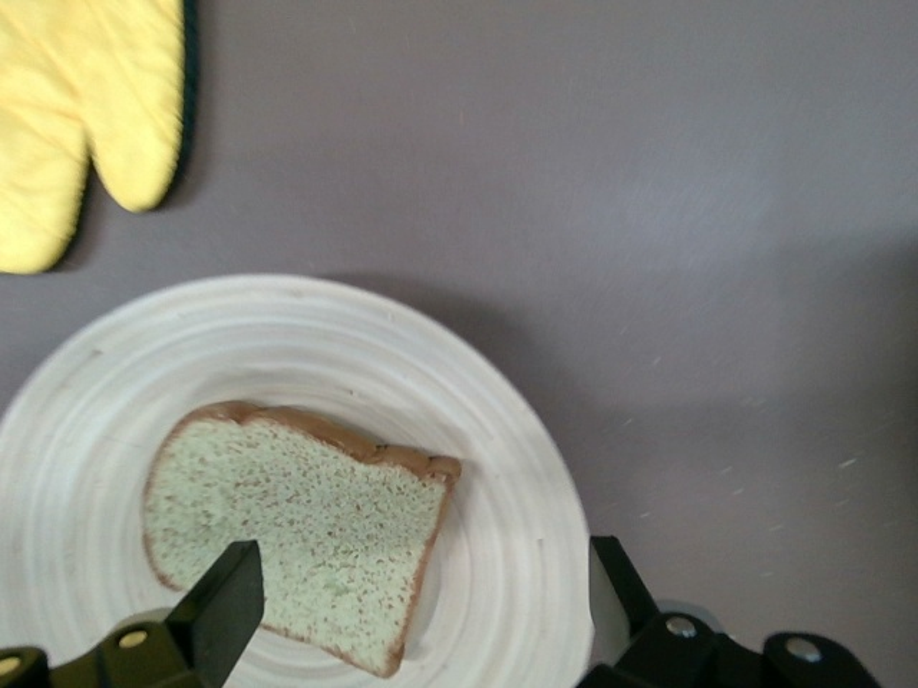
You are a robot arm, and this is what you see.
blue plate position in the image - not visible
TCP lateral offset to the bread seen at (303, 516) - left: 66 millimeters
